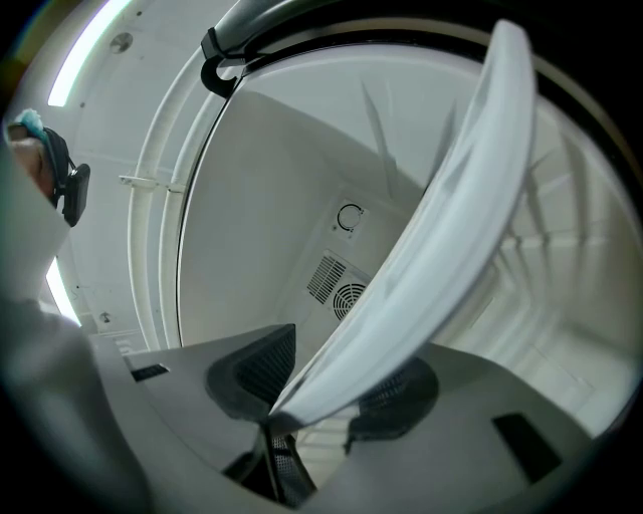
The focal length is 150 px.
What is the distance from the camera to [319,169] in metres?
0.188

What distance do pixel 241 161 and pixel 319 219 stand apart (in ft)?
0.540

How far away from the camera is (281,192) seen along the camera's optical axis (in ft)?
0.555

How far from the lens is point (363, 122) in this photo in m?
0.075

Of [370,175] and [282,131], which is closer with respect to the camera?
[282,131]

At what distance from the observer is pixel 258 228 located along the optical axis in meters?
0.175

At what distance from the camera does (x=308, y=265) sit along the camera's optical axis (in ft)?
0.948

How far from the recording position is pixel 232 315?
0.218 m

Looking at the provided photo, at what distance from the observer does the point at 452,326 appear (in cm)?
17.1

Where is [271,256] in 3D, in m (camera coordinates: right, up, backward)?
(-0.076, -0.005, -0.224)

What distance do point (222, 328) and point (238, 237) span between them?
170 mm

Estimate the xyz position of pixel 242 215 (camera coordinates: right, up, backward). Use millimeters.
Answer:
(-84, 40, -148)

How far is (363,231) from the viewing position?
23.8 centimetres

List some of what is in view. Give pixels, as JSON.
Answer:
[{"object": "shelf", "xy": [442, 232]}]

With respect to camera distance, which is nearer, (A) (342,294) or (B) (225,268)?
(B) (225,268)

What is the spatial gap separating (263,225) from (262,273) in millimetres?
86

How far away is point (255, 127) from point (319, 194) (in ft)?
0.445

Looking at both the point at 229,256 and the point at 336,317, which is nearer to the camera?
the point at 229,256
